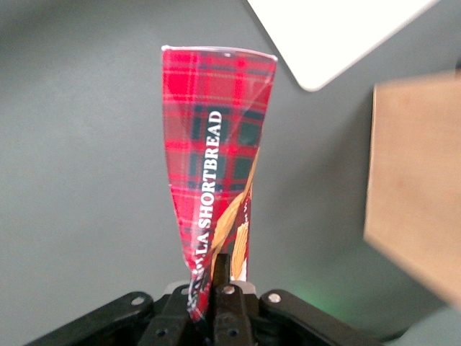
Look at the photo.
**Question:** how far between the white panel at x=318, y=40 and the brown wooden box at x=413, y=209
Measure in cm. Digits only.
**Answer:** 37

